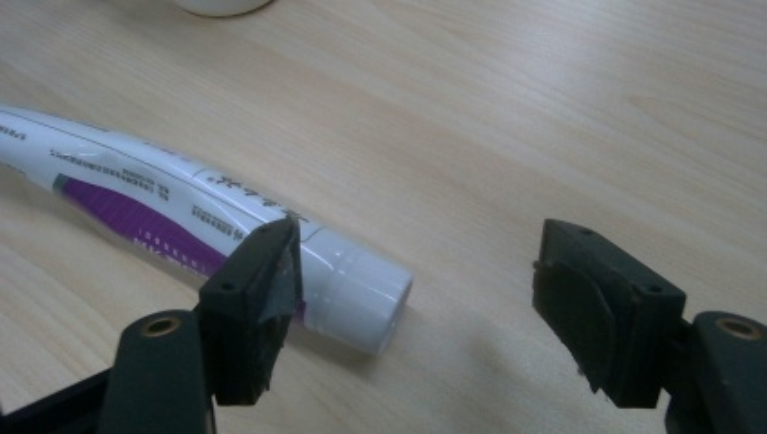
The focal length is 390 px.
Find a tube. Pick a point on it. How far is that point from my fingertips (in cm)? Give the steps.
Where the fingertips would meet: pixel (414, 239), depth: about 11.2 cm
Tube: pixel (167, 201), depth: about 12.6 cm
Ahead = object depth - fingertip depth = 12.6 - 11.2 = 1.4 cm
Right of the fingertips: about -7.8 cm
Down from the fingertips: about -1.1 cm
Total distance = sqrt(ahead^2 + right^2 + down^2) = sqrt(1.4^2 + (-7.8)^2 + (-1.1)^2) = 8.0 cm
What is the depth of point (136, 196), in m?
0.130
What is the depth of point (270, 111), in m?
0.181
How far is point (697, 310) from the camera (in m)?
0.133
